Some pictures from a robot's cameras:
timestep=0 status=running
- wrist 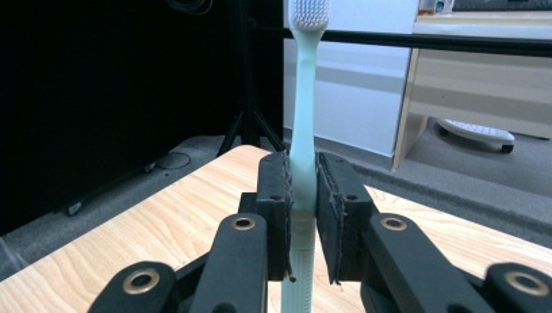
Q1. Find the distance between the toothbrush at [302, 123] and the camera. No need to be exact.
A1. It's roughly 0.11 metres from the lens.

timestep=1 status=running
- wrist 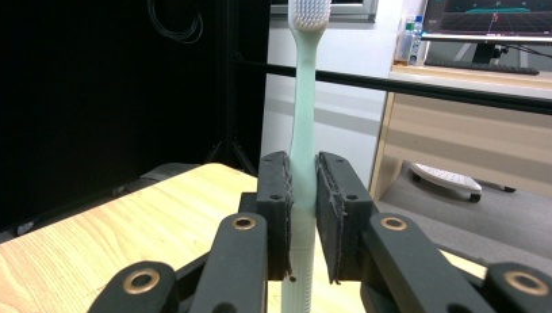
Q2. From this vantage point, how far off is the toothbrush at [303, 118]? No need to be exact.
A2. 0.10 metres, roughly.

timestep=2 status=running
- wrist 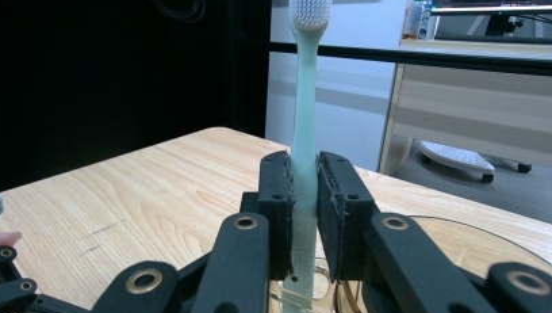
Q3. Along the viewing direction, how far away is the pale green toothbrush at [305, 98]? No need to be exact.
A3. Approximately 0.10 metres.

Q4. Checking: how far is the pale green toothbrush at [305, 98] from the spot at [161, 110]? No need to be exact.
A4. Around 1.50 metres.

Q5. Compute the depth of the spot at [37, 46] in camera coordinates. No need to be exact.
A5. It's about 1.04 metres away.

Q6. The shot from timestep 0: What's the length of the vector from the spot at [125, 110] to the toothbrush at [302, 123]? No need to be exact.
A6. That's roughly 1.44 metres.

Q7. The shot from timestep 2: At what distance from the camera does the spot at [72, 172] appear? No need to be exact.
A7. Maybe 0.37 metres.

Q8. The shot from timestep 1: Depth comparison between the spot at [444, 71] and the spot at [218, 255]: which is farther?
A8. The spot at [444, 71] lies farther out.

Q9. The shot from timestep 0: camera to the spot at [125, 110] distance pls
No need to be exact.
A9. It's 1.35 metres away.

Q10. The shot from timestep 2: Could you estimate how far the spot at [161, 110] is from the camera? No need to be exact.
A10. That's 1.47 metres.

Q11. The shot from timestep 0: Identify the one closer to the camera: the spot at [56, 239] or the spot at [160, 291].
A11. The nearer one is the spot at [160, 291].

